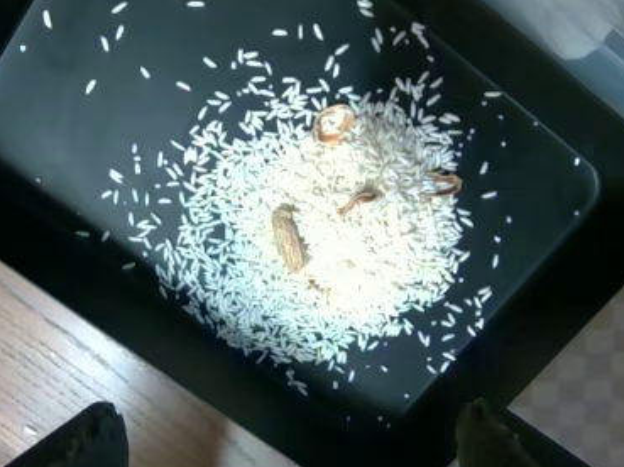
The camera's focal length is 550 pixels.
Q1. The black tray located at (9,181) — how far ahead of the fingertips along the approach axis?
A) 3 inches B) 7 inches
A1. B)

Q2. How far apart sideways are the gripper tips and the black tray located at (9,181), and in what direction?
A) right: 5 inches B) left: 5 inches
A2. B)

